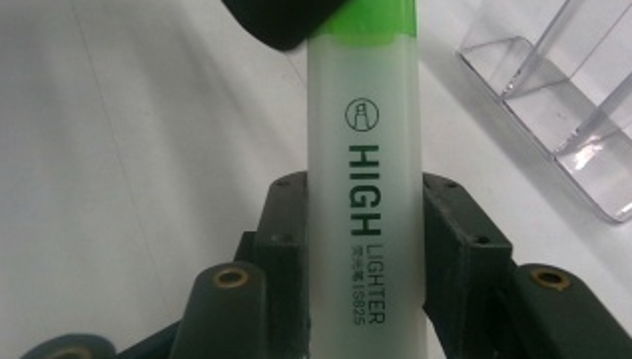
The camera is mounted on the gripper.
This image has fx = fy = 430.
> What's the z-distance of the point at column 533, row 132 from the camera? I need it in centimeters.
22.4 centimeters.
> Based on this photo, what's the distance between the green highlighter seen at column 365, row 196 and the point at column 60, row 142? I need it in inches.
6.0 inches.
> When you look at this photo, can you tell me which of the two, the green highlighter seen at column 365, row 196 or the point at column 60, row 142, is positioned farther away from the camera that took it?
The point at column 60, row 142.
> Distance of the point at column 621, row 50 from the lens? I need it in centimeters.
17.9 centimeters.
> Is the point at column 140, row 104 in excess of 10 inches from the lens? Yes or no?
No.
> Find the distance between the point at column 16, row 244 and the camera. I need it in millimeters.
152 millimeters.
